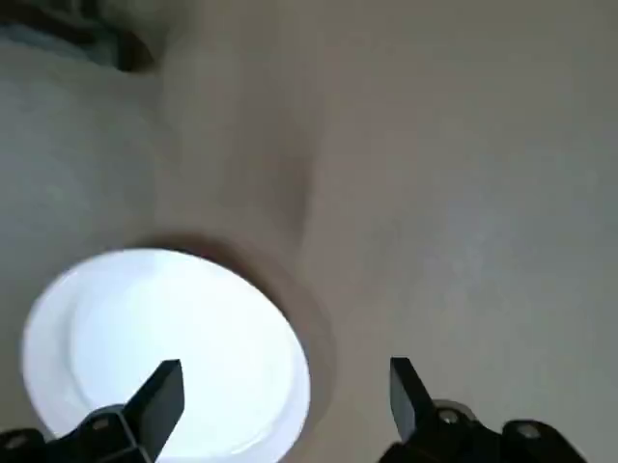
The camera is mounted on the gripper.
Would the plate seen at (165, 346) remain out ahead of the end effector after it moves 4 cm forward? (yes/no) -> yes
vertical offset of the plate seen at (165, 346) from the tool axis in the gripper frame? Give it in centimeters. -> down: 3.4 cm
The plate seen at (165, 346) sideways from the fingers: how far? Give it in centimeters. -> left: 9.0 cm
